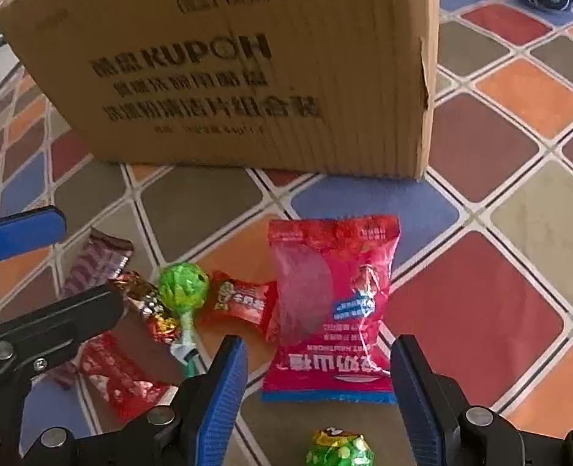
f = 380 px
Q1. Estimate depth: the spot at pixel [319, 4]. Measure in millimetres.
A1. Roughly 114 millimetres from the viewpoint.

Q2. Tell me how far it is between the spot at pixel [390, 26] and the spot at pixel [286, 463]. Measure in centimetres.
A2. Looks like 17.4 centimetres.

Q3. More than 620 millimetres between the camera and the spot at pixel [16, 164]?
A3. No.

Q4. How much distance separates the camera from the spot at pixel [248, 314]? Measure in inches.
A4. Approximately 6.4 inches.

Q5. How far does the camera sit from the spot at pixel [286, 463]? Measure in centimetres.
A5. That's 13.7 centimetres.

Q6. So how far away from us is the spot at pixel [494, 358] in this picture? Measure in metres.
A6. I'd say 0.137 metres.

